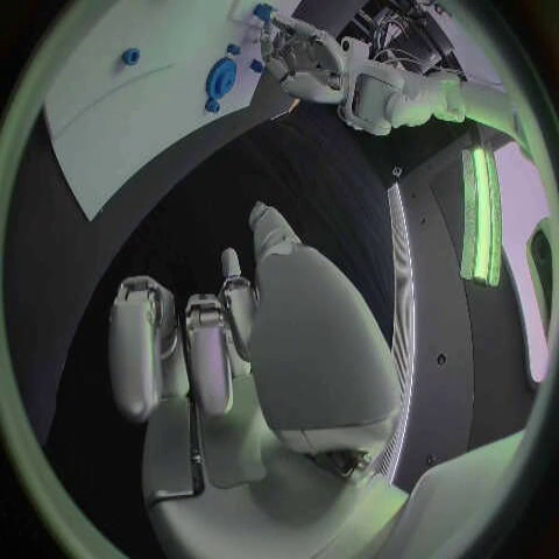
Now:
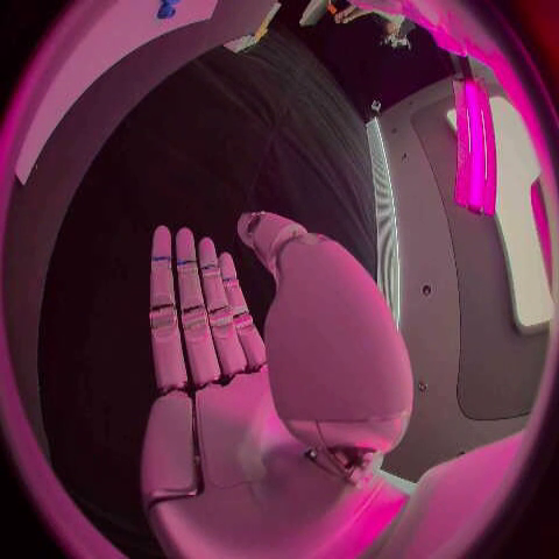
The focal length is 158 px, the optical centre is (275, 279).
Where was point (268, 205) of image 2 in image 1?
hidden
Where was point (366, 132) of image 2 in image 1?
[387, 197]
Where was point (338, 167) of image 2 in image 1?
[357, 235]
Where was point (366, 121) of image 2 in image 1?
[387, 187]
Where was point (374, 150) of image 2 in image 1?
[394, 216]
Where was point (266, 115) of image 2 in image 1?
[293, 183]
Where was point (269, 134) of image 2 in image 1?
[295, 202]
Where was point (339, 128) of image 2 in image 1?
[361, 196]
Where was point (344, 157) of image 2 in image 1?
[364, 225]
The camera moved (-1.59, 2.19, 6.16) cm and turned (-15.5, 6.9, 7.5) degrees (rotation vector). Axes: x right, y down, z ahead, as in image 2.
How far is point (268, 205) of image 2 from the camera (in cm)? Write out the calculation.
In image 1: hidden, so can't triangulate
Depth ≈ 75.0 cm
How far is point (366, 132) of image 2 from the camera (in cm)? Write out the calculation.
In image 1: (387, 197)
Lens distortion: too large to triangulate
Depth ≈ 171.1 cm
